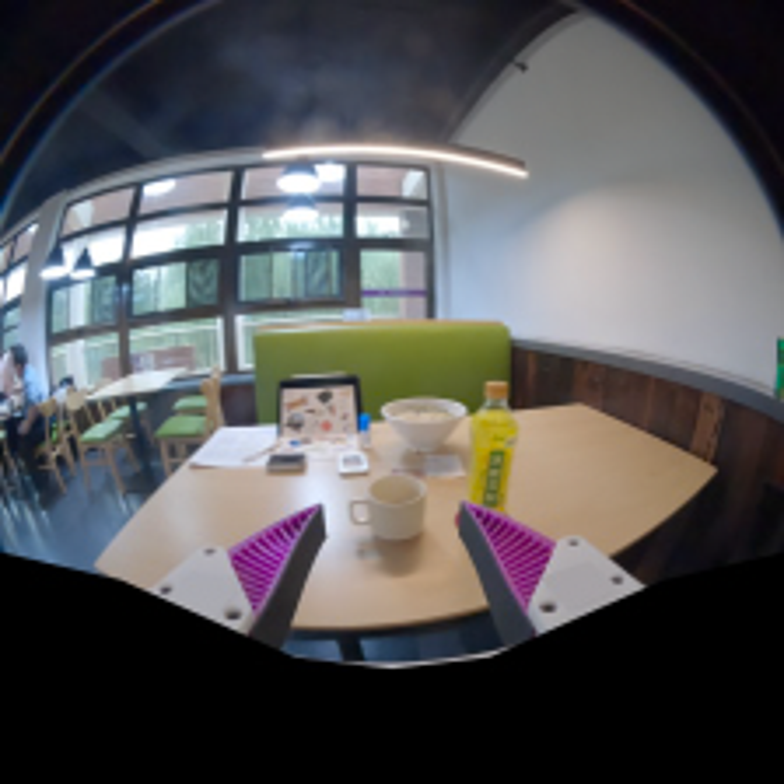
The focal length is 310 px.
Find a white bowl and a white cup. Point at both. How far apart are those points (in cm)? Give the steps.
White bowl: pixel (418, 435), depth ≈ 68.0 cm
White cup: pixel (397, 516), depth ≈ 39.2 cm
Gap in the image plane ≈ 8.6 cm
Depth gap = 68.0 - 39.2 = 28.8 cm
Distance = √(gap in the image plane² + depth gap²) = √(8.6² + 28.8²) = 30.1 cm
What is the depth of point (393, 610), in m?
0.279
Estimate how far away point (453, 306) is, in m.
3.196
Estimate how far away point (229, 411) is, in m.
2.828
